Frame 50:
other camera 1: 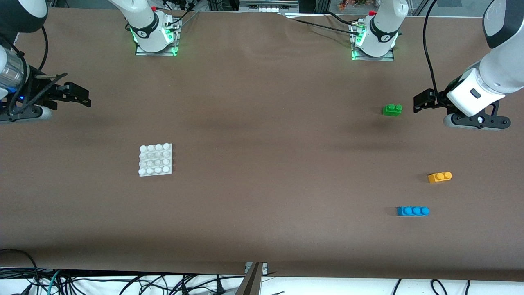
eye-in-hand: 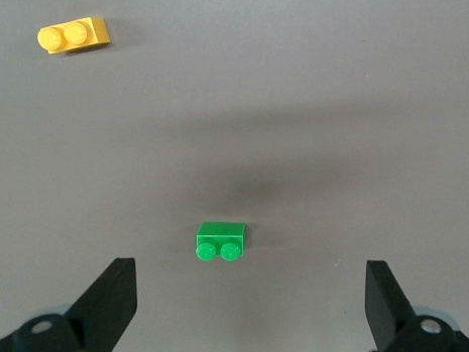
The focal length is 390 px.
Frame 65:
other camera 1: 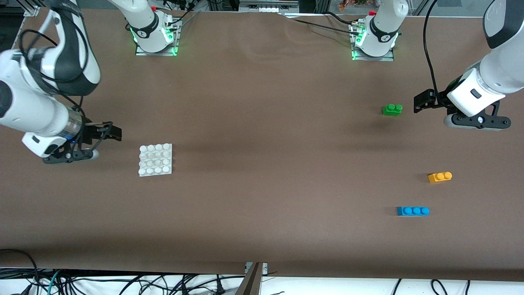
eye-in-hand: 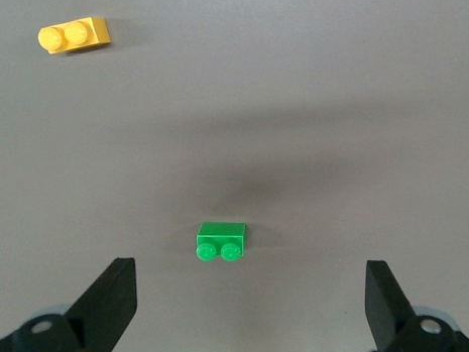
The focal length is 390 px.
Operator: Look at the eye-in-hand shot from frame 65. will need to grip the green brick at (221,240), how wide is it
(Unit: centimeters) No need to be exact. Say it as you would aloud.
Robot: Six centimetres.
